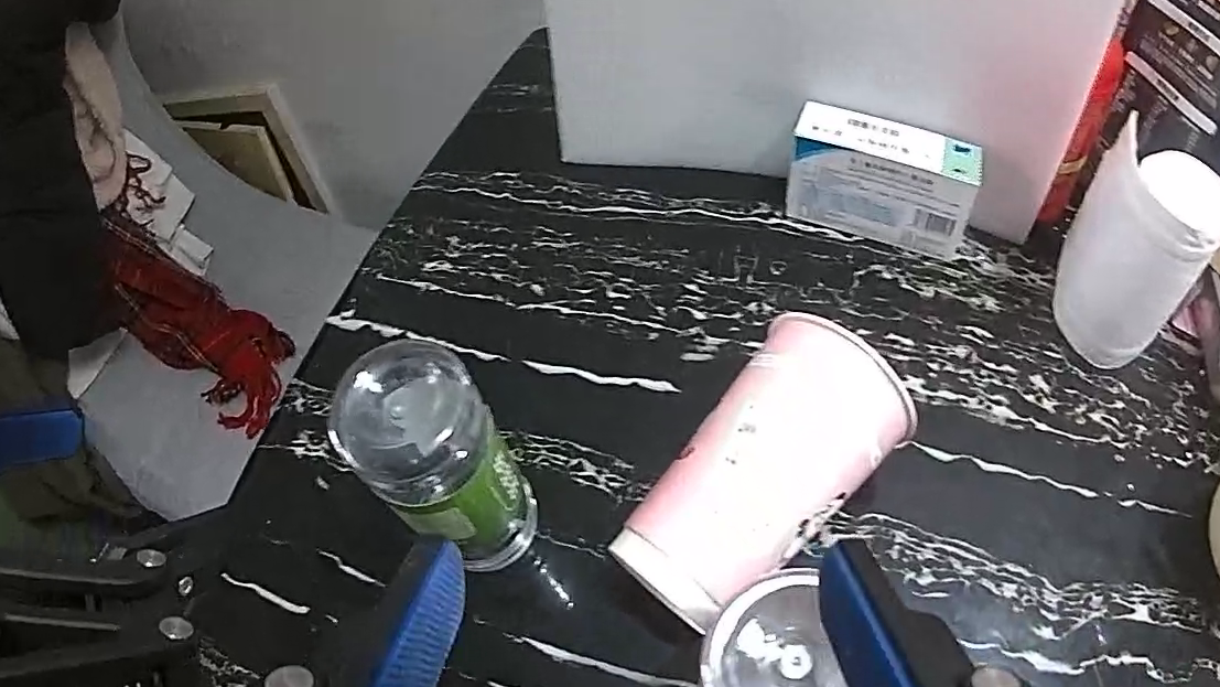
Which half of the picture would contain the pink paper cup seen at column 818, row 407, left or right, after a flip that keeps the left and right edges where they are? Right.
Sliding the pink paper cup straight sideways out of the frame, which way is the longer trip, right or left? Left.
